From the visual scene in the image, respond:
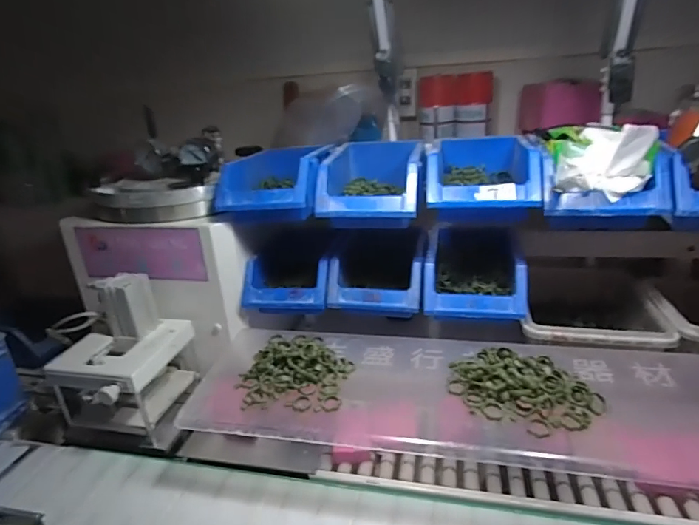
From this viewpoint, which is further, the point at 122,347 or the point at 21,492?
the point at 122,347

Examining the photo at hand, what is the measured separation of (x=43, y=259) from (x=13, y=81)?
376 mm

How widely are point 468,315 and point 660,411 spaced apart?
0.724 feet

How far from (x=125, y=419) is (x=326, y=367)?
28.3 cm

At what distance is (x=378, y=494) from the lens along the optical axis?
1.498ft

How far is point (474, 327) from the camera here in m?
0.738

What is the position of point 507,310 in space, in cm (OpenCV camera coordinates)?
(19.2, 5.9, 53.5)

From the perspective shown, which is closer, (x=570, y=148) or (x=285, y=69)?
(x=570, y=148)

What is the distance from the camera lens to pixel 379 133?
0.704 metres

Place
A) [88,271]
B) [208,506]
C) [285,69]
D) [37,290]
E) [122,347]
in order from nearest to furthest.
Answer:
1. [208,506]
2. [122,347]
3. [88,271]
4. [285,69]
5. [37,290]

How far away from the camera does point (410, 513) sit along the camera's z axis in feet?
1.429

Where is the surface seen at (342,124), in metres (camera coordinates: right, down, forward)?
(-0.010, -0.203, 0.648)

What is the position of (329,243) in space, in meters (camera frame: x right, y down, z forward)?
(-0.032, -0.029, 0.689)

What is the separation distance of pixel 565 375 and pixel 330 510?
27.2cm

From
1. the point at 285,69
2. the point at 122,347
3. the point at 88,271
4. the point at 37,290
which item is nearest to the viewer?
the point at 122,347

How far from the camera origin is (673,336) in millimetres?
486

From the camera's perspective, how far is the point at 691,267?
2.060ft

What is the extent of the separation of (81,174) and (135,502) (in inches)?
32.54

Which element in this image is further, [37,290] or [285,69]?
[37,290]

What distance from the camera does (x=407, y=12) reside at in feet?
2.684

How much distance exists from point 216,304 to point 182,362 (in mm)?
117

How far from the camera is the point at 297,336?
22.38 inches

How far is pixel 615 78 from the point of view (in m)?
0.526
